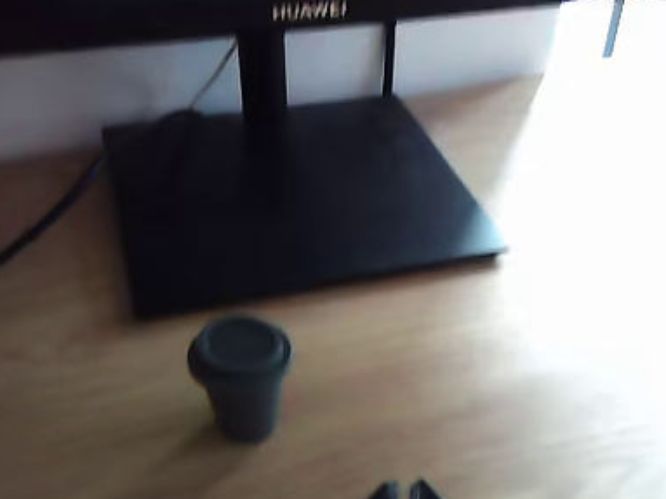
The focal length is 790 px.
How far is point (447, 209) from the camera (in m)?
0.407
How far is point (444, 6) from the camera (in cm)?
35.1
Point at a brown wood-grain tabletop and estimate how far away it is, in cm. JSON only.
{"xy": [35, 484], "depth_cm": 27.9}
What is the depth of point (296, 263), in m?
0.370
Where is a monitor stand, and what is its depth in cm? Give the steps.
Position in the image: (294, 195)
Opposite edges: (113, 192), (426, 134)
Span in the image = √((426 - 113)² + (192 - 134)²) = 318 px
Actual span ≈ 17.8 cm
Distance from the camera = focal length · actual span / span in the image = 790 · 17.8 / 318 = 44.2 cm
